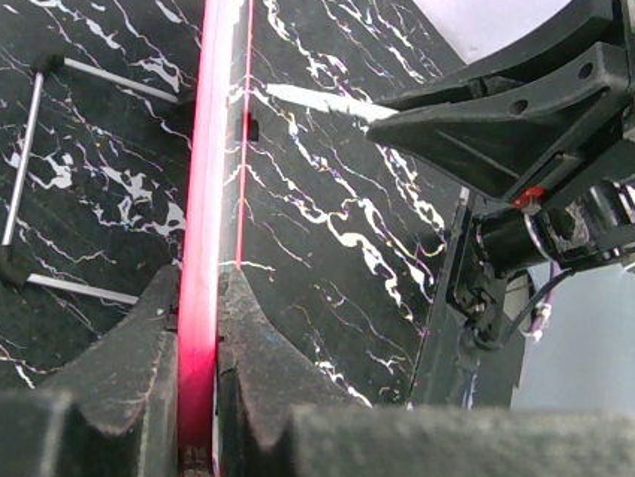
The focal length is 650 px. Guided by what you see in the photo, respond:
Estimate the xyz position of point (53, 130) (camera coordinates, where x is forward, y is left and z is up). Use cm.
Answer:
(37.6, 16.3, 6.6)

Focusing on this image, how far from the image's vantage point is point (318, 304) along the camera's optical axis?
0.499 m

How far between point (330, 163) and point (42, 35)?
0.870 ft

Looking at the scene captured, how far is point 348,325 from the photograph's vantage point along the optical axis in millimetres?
516

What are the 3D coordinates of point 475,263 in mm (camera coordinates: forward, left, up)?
(661, -149, -23)

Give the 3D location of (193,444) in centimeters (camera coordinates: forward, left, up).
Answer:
(10.3, 2.0, -3.3)

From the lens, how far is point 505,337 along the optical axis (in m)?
0.665

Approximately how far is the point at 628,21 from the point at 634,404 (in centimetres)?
64.4

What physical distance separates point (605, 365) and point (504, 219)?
0.865 feet

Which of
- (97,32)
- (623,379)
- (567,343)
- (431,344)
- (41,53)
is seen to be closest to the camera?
(41,53)

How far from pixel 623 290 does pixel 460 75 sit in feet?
2.228

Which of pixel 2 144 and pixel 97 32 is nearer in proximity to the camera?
pixel 2 144

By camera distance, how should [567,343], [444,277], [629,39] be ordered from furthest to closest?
[567,343], [444,277], [629,39]

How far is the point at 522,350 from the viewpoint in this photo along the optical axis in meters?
0.688

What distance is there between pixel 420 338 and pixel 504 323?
13.3 centimetres

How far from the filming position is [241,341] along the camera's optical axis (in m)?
0.097

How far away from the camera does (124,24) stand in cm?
44.6

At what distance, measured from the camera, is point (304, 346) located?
1.551ft

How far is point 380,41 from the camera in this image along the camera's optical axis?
69.9cm

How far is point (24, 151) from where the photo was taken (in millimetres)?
357

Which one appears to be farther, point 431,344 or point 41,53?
point 431,344

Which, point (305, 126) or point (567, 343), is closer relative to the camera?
point (305, 126)

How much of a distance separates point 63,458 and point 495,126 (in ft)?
1.025
